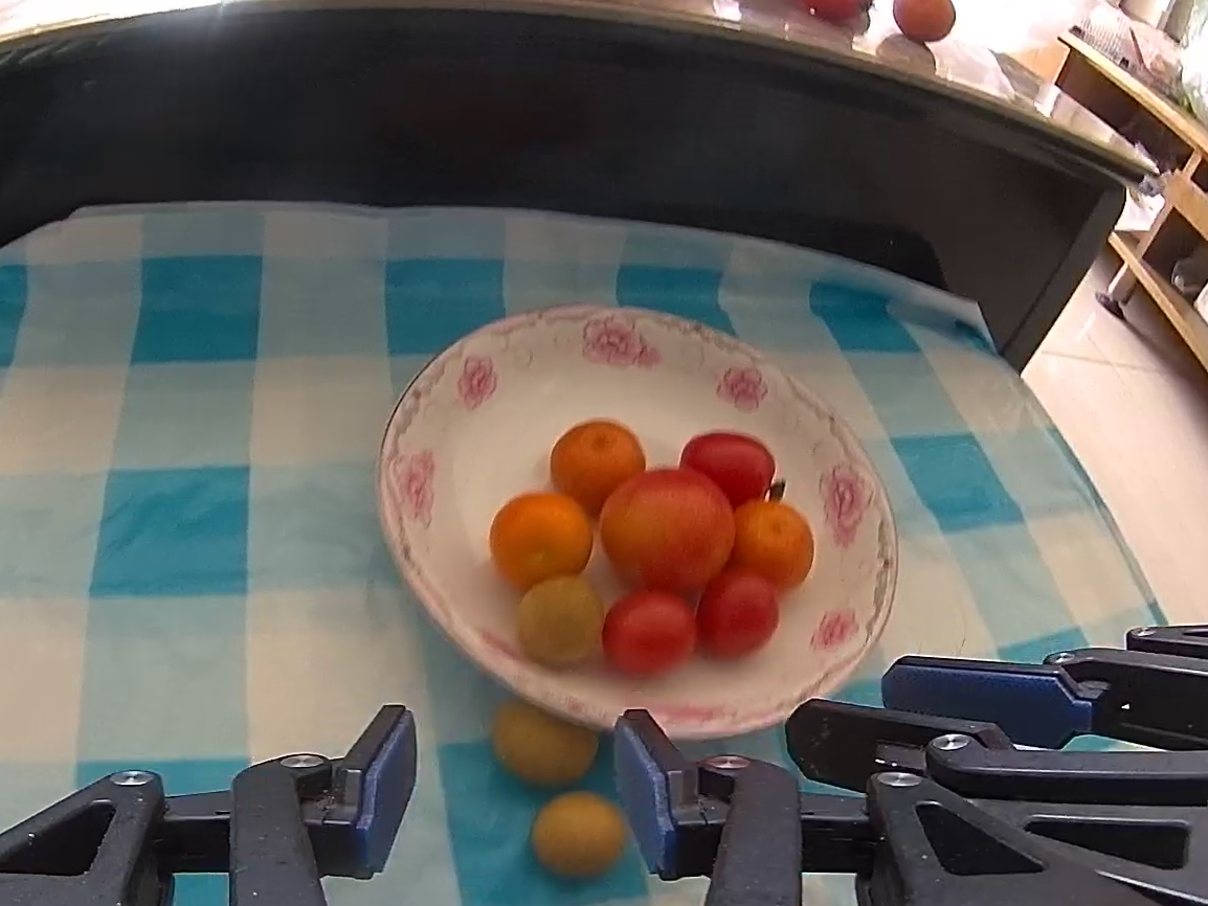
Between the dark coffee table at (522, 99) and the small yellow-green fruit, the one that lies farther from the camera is the dark coffee table.
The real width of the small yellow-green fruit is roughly 0.03 m.
